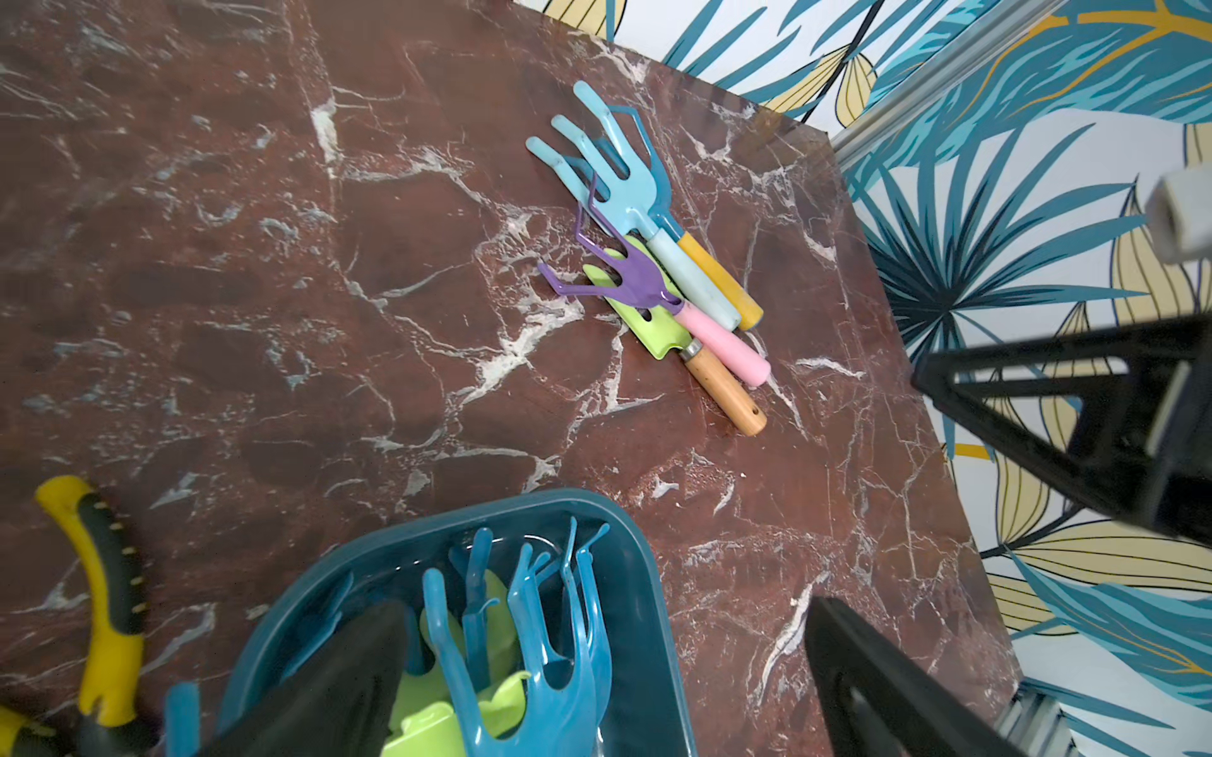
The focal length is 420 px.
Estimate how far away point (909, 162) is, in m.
0.600
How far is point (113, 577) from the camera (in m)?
0.152
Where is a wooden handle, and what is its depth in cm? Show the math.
Position in the image: (721, 385)
Opposite edges: (695, 354), (760, 431)
Size in pixels = √((760 − 695)² + (431 − 354)²) = 101 px
True size ≈ 7.9 cm
Depth = focal length × true size ÷ size in pixels = 420 × 7.9 ÷ 101 = 32.9 cm
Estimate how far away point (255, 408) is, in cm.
20.0
